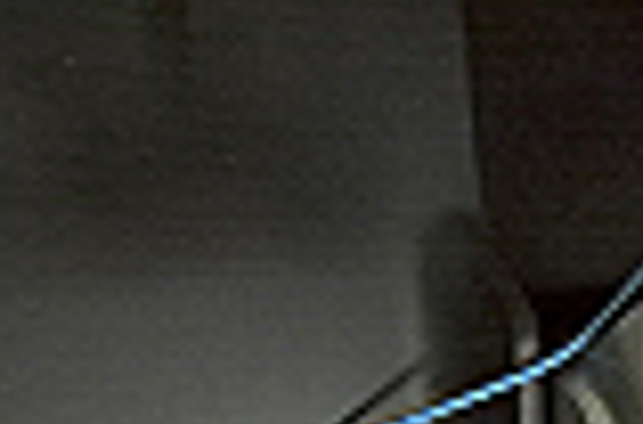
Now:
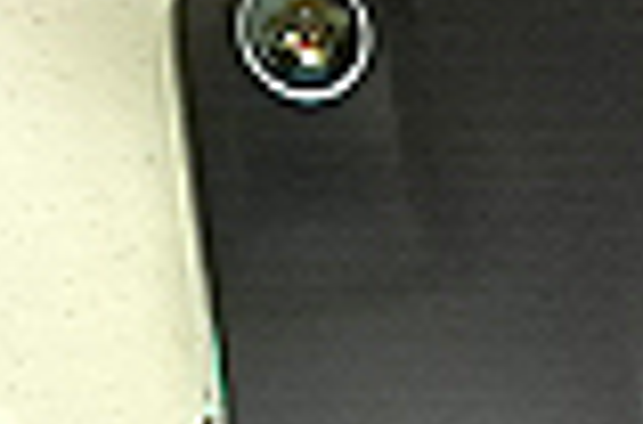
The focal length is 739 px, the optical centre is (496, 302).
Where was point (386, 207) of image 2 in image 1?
[126, 100]
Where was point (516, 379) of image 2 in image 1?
[267, 290]
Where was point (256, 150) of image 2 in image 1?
out of view
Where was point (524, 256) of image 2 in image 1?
[281, 164]
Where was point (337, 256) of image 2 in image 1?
[67, 147]
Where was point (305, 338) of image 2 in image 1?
[25, 233]
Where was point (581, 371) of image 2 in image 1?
[337, 285]
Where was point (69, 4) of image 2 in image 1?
out of view
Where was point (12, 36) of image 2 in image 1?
out of view
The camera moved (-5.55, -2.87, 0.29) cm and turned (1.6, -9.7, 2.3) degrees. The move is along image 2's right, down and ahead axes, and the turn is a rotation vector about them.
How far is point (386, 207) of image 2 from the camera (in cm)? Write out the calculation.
In image 1: (126, 100)
Lens distortion: small
With the camera's turn undone = (126, 100) rotated by (-1.6, 9.7, -2.3) degrees = (267, 146)
Parallax in x = 267 - 386 = -119 px
Pixels from centre = 267 - 496 = -229 px
Depth = (focal length * move right - pixels from centre * move ahead) / parallax = (739 * (-5.55) - (-229) * 0.29) / (-119) = (-4101.45 - (-66.41)) / (-119) = -4035.04 / (-119) = 33.9 cm
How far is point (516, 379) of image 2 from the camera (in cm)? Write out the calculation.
In image 1: (267, 290)
Lens distortion: small
With the camera's turn undone = (267, 290) rotated by (-1.6, 9.7, -2.3) degrees = (399, 317)
Parallax in x = 399 - 516 = -117 px
Pixels from centre = 399 - 496 = -97 px
Depth = (focal length * move right - pixels from centre * move ahead) / parallax = (739 * (-5.55) - (-97) * 0.29) / (-117) = (-4101.45 - (-28.13)) / (-117) = -4073.32 / (-117) = 34.8 cm
